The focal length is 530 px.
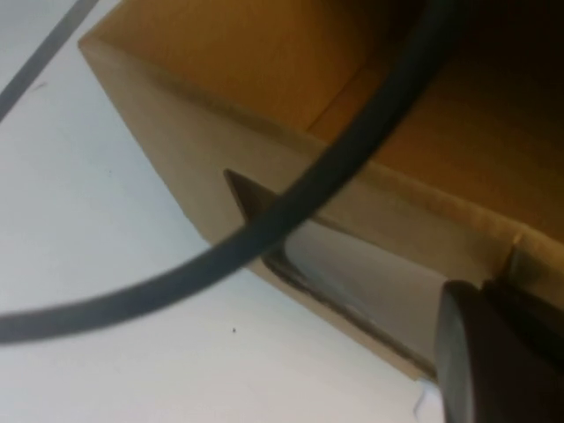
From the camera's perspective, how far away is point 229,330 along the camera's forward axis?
1.369 feet

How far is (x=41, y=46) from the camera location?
65.2cm

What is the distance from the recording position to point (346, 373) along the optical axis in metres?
0.382

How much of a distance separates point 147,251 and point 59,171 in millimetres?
148

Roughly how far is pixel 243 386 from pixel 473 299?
1.039 feet

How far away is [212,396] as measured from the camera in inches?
15.51

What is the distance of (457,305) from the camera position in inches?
4.13

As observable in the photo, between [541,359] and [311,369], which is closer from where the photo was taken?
[541,359]

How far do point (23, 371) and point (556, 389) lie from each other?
44.9cm

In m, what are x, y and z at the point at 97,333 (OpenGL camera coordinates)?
(-0.146, -0.095, -0.439)

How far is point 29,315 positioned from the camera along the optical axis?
1.487ft

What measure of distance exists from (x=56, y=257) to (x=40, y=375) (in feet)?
0.351

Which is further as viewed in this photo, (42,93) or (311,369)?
(42,93)

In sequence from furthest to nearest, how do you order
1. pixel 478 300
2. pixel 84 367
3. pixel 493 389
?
pixel 84 367 > pixel 478 300 > pixel 493 389

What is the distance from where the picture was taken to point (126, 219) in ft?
1.616

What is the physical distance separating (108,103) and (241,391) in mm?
348

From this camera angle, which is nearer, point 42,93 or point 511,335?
point 511,335

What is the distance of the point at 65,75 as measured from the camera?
0.615 metres

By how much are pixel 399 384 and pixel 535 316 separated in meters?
0.295

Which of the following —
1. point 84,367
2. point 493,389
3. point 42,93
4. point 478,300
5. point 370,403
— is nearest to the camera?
point 493,389

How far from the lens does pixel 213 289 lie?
1.437ft

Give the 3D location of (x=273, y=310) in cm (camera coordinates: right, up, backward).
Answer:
(-0.1, -7.3, -41.8)

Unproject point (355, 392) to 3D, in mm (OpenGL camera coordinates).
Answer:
(56, -123, -375)
